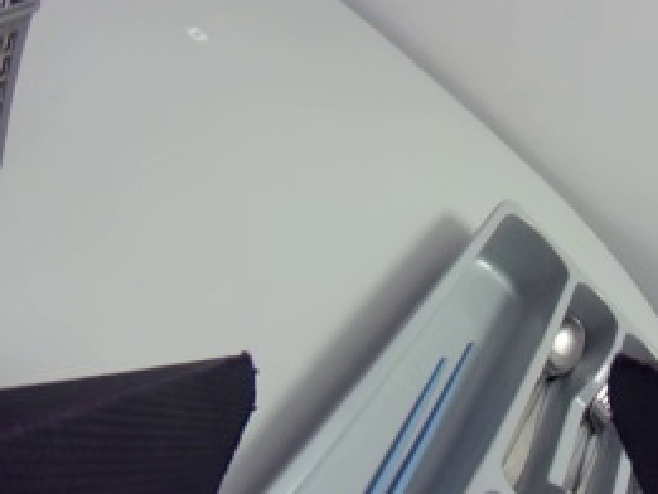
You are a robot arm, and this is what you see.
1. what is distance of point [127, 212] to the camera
Approximately 33.7cm.
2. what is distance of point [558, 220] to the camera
Approximately 62.4cm.
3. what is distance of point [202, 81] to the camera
Approximately 44.5cm.
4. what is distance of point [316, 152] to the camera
Approximately 46.7cm.
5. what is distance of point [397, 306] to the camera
Approximately 40.8cm.
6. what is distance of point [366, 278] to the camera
Approximately 41.0cm.
